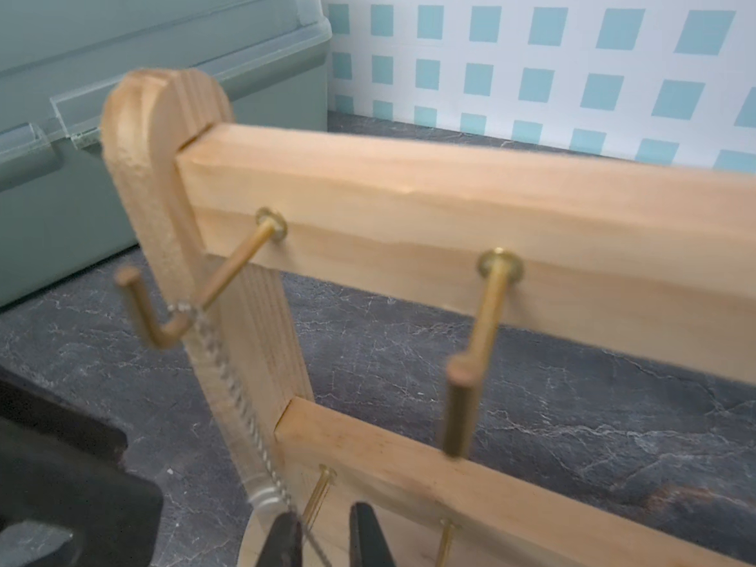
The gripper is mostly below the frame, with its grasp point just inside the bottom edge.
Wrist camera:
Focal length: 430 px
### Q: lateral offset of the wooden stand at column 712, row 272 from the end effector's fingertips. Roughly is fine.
0.05 m to the right

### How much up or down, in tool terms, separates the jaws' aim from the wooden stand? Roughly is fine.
0.07 m up

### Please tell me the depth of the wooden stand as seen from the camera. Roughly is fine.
approximately 0.05 m

